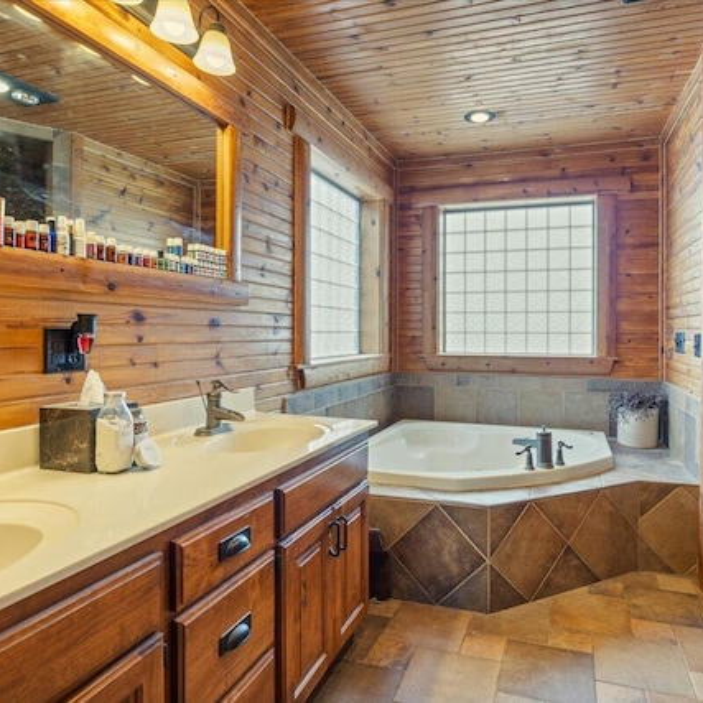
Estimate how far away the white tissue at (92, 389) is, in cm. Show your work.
Opposite edges: (92, 369), (92, 405)
True span: about 9.7 cm
Span in pixels = 405 - 369 = 36 px
Focal length: about 550 px
Distance from the camera = focal length * true span / span in pixels = 550 * 9.7 / 36 = 148.2 cm
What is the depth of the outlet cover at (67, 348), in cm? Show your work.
Opposite edges: (63, 327), (63, 373)
True span: about 12.4 cm
Span in pixels = 373 - 327 = 46 px
Distance from the camera = focal length * true span / span in pixels = 550 * 12.4 / 46 = 148.3 cm
